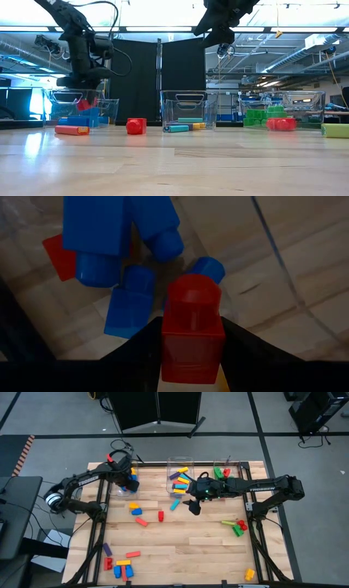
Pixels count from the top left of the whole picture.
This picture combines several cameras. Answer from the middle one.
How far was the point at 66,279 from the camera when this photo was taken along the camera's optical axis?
12.9 cm

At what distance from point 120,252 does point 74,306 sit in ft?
0.328

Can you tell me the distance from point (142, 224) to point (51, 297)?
11.6 cm

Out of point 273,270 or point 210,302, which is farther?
point 273,270

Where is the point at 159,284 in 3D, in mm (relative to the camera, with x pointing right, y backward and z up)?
(-16, -174, 11)

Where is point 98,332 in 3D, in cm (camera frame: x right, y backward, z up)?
(-7.8, -17.7, -3.8)

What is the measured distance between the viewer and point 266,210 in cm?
17.0

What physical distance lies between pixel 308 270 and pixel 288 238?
1.62 inches

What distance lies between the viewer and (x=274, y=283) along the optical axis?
0.183m

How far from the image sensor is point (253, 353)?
6.4cm

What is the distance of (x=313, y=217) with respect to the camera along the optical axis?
0.175 m

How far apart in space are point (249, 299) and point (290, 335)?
0.065 metres

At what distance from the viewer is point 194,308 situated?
0.079 meters

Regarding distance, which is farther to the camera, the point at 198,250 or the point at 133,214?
the point at 198,250

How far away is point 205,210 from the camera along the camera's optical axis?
16.6cm

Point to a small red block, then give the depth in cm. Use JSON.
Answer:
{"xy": [192, 332], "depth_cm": 8.2}

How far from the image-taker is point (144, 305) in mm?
140

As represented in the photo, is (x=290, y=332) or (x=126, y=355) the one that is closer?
(x=126, y=355)
